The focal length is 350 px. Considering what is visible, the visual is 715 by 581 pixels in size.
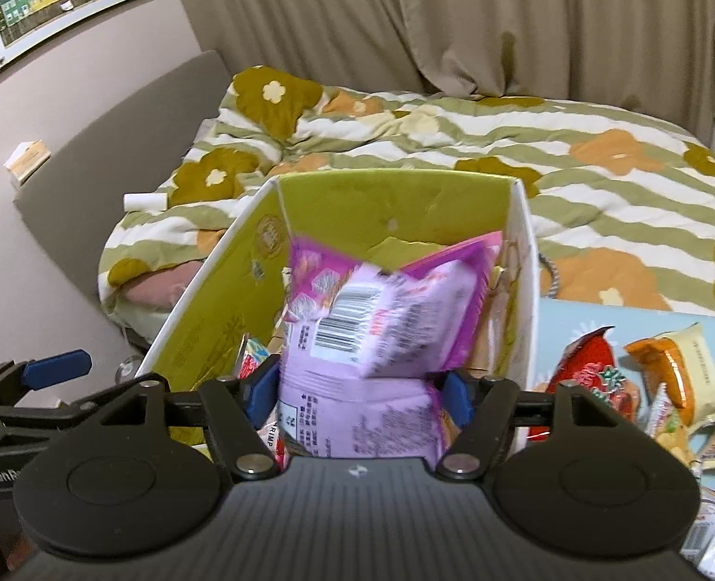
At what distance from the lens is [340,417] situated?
0.11 m

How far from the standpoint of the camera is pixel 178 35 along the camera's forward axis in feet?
3.59

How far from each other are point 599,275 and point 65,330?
1479 mm

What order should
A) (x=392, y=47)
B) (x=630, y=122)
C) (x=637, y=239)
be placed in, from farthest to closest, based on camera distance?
(x=392, y=47) > (x=630, y=122) > (x=637, y=239)

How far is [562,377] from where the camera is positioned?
0.659 ft

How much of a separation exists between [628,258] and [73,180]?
145.6 cm

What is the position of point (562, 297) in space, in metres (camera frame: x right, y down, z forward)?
(0.348, 0.014, 0.522)

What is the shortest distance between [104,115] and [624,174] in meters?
1.54

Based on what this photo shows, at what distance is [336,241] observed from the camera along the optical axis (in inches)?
14.90

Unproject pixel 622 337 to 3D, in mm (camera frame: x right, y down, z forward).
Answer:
(268, 50, 279)

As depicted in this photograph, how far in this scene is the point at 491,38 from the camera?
0.89 meters

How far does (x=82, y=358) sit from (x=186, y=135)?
4.090ft

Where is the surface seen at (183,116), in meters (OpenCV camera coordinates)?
(-0.673, -0.668, 1.115)

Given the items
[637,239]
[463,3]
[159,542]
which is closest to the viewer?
[159,542]

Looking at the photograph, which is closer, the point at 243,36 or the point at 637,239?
the point at 637,239

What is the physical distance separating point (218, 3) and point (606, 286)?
1688mm

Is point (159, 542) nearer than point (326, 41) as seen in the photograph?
Yes

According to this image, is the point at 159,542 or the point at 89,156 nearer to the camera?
the point at 159,542

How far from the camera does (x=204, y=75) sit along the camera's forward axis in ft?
3.86

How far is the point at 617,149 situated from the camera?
2.283 feet

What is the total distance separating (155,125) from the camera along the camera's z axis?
3.314 feet

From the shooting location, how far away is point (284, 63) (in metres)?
1.26

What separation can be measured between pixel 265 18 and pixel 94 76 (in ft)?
2.38
